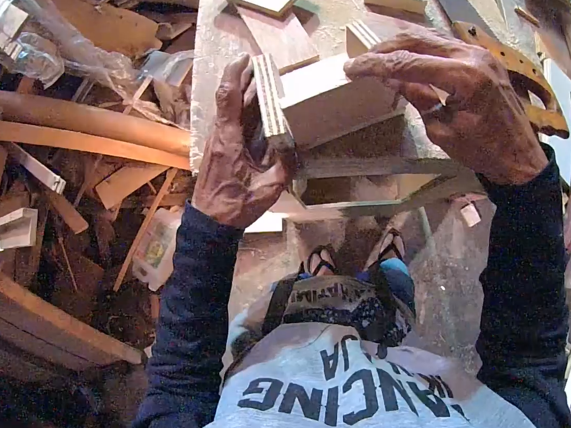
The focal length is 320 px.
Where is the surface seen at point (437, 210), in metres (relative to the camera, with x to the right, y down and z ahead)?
(0.617, -0.031, 1.192)

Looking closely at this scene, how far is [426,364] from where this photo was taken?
0.989 ft

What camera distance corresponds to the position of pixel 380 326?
375 millimetres

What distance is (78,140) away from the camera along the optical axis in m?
0.976

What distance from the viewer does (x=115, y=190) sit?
3.880 ft

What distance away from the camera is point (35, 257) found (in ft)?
3.915

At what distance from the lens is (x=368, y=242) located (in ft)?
4.044

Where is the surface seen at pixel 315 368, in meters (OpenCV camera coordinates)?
(0.029, 0.148, 0.281)

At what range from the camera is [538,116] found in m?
0.250

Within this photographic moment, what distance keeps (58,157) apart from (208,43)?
988 mm

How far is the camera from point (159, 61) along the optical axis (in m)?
0.993

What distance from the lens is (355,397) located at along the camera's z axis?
21.4 centimetres

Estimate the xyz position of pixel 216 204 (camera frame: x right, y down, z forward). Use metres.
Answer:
(-0.057, -0.009, 0.263)
